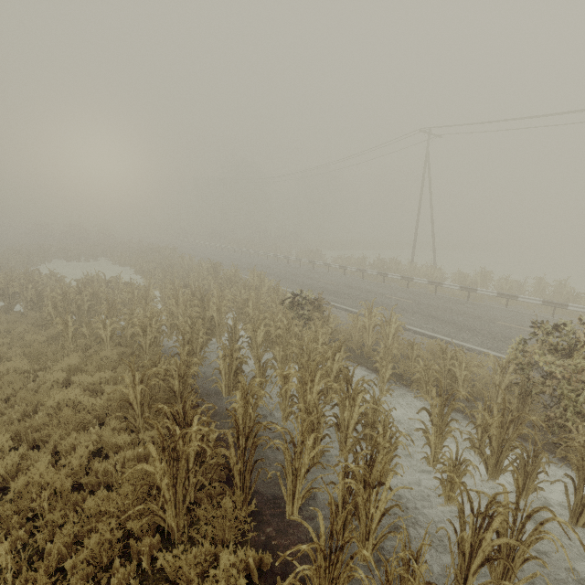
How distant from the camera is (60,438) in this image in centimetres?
624

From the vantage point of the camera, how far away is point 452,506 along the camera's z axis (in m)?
5.20

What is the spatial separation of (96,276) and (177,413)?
15.1 meters

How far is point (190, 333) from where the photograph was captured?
9.19 m

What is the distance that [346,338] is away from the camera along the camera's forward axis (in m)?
11.3

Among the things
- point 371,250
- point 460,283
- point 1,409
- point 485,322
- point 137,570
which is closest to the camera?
point 137,570

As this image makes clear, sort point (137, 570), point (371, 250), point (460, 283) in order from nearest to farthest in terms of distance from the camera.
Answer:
point (137, 570) < point (460, 283) < point (371, 250)

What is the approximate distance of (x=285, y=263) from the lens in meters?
31.1

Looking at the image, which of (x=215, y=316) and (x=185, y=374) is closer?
(x=185, y=374)

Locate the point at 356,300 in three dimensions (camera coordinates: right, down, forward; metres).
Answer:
(3.63, 0.44, 16.70)

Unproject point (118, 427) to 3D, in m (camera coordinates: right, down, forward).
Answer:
(-3.59, 2.78, 6.04)

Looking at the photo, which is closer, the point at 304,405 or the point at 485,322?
the point at 304,405

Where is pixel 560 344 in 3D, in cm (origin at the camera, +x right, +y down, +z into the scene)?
(599, 115, 653)

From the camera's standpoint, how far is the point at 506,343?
436 inches

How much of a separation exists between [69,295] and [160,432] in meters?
11.3

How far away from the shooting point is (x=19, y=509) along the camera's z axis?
184 inches

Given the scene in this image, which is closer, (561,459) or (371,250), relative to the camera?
(561,459)

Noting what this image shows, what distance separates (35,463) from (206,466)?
129 inches

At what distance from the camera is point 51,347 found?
31.3 ft
